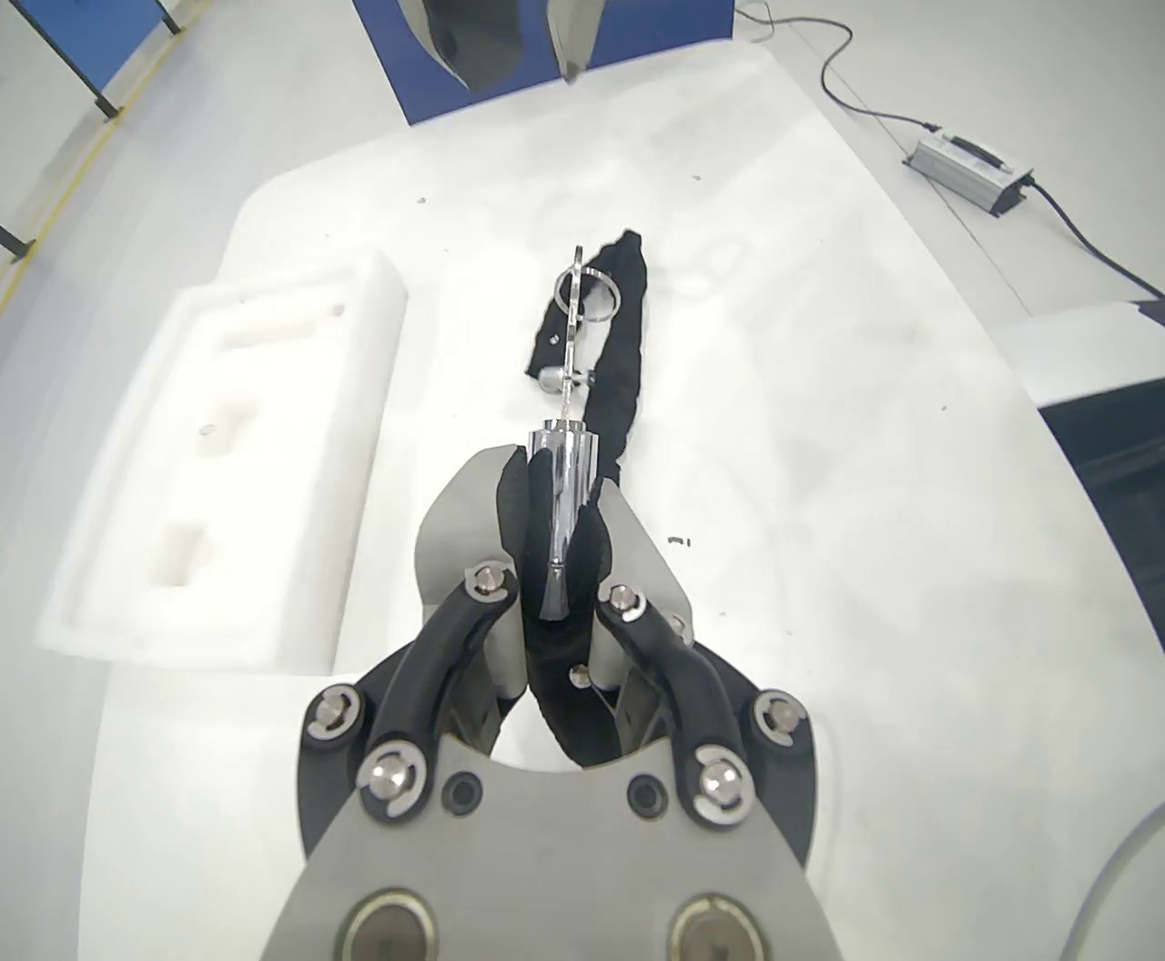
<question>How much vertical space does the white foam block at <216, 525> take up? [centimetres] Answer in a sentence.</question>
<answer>I'd say 4.1 centimeters.</answer>
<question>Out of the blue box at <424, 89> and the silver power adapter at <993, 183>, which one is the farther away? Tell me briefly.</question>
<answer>The silver power adapter, I'd say.</answer>
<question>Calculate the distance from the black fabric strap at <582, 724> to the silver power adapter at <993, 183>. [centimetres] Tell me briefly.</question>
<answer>Around 154.6 centimeters, point to point.</answer>
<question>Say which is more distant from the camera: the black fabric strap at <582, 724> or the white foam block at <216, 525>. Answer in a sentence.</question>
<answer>The white foam block is further.</answer>
